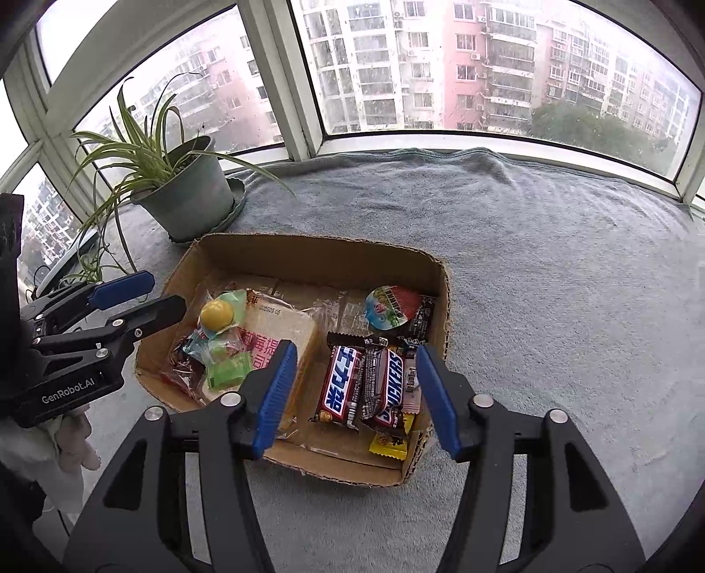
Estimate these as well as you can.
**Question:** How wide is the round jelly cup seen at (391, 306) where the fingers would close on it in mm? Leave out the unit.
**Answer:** 46

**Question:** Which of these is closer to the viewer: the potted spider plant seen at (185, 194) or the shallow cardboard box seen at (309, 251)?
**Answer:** shallow cardboard box

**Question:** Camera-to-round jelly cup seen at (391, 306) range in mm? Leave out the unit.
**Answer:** 221

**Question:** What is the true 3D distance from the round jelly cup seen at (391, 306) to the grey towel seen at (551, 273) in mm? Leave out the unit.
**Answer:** 186

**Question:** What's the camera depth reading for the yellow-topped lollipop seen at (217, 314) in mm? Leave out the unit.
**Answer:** 204

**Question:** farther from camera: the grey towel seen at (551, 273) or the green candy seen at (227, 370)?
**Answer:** grey towel

